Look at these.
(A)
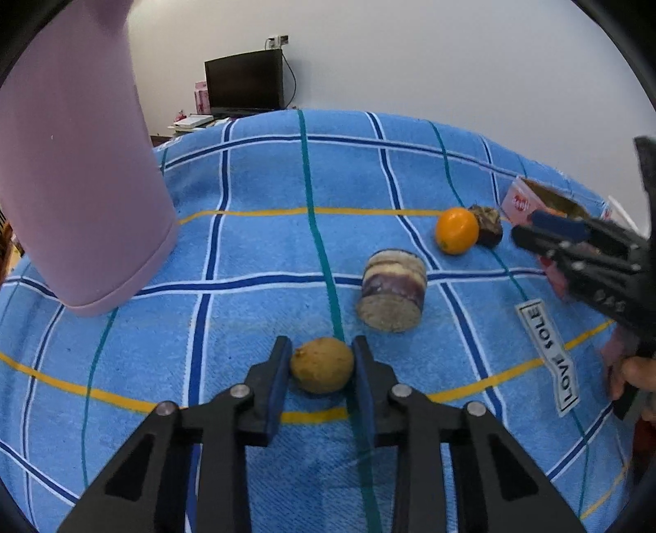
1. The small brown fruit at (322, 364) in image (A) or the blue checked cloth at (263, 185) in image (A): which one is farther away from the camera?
The blue checked cloth, I'd say.
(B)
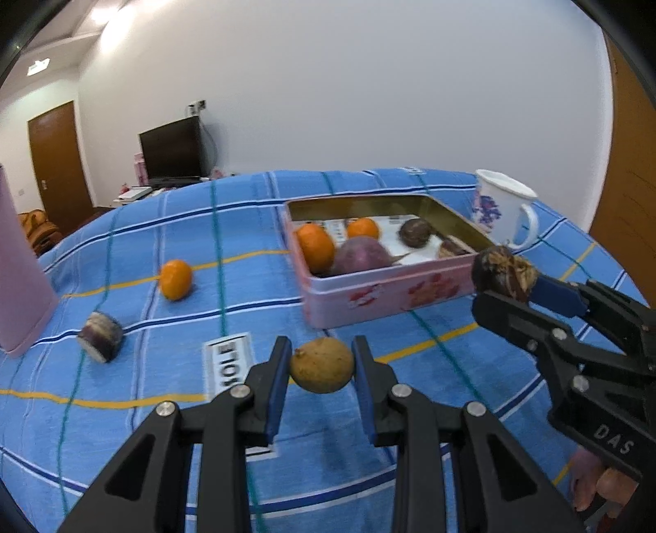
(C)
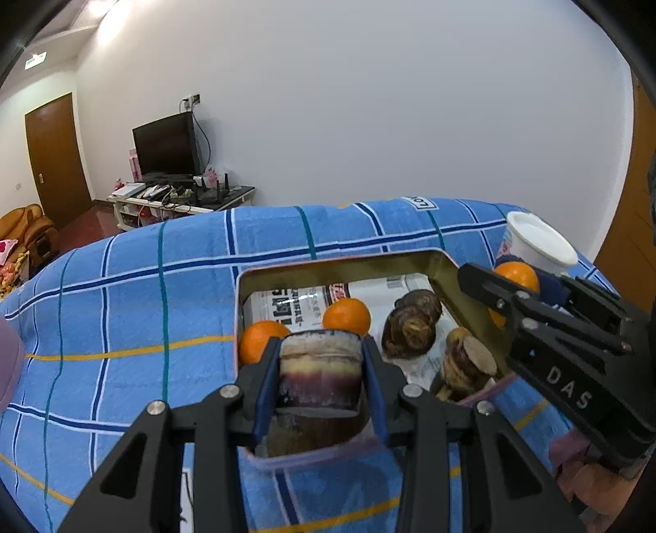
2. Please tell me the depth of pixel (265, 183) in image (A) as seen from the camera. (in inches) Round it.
It's roughly 8 in from the lens.
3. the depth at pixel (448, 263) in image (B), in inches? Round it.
Somewhere near 7 in.
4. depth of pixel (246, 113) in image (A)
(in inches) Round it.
Pixel (246, 113) in image (A) sits about 56 in away.
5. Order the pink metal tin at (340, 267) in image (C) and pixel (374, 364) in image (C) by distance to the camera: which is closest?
Pixel (374, 364) in image (C) is the nearer one.
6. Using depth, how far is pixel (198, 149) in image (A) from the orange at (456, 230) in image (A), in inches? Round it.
The distance is about 10 in.
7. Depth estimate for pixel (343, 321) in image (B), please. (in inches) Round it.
8 in or so.
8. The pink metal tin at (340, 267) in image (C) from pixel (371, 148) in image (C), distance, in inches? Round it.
It's about 41 in.
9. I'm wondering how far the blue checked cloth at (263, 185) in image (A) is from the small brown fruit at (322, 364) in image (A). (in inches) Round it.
I get 7 in.
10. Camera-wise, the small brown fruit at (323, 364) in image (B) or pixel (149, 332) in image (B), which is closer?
That's the small brown fruit at (323, 364) in image (B).
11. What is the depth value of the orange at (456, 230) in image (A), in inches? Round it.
Somewhere near 7 in.
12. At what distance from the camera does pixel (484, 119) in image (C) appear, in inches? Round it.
29 in or so.
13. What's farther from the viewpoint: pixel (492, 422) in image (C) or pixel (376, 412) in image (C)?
It would be pixel (376, 412) in image (C).
